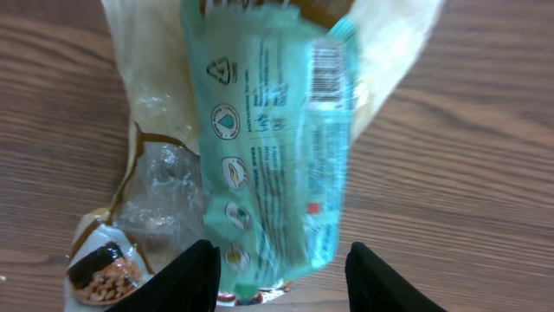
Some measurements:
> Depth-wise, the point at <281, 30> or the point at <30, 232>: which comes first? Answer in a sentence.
Measured from the camera, the closer of the point at <281, 30> and the point at <30, 232> is the point at <281, 30>.
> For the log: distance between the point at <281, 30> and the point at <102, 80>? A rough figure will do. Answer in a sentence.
The point at <102, 80> lies at a distance from the point at <281, 30> of about 104 millimetres.
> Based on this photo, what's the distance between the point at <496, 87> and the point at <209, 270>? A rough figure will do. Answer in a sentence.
Measured in 3D, the distance from the point at <496, 87> to the point at <209, 270> is 174 millimetres.
